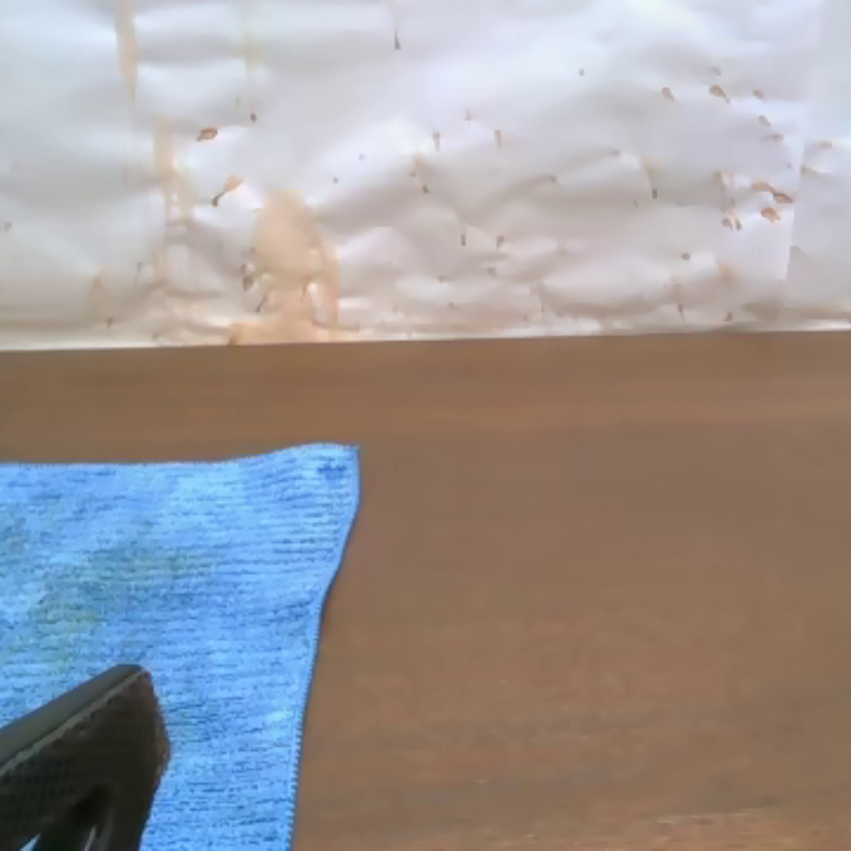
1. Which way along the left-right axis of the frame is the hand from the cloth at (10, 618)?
right
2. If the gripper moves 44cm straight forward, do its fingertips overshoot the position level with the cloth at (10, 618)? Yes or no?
yes
